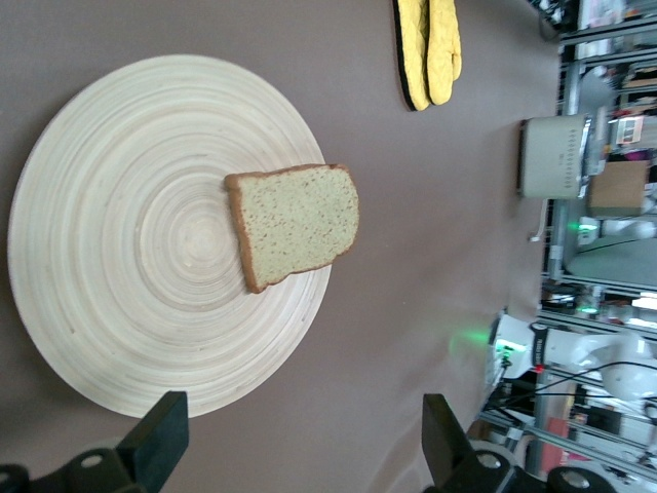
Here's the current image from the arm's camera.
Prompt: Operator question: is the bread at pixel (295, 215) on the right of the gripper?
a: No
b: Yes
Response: a: No

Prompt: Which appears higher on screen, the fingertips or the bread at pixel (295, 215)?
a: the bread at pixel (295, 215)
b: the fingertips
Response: a: the bread at pixel (295, 215)

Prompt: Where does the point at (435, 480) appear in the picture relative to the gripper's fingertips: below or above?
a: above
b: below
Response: b: below

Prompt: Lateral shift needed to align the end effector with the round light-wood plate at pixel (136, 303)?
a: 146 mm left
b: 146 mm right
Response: a: 146 mm left

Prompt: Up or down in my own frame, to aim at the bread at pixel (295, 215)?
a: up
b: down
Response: a: up

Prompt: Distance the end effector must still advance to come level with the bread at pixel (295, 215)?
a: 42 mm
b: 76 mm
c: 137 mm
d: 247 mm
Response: d: 247 mm

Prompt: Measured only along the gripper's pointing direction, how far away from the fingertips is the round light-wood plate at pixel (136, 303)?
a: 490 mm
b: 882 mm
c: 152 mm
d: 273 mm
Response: c: 152 mm

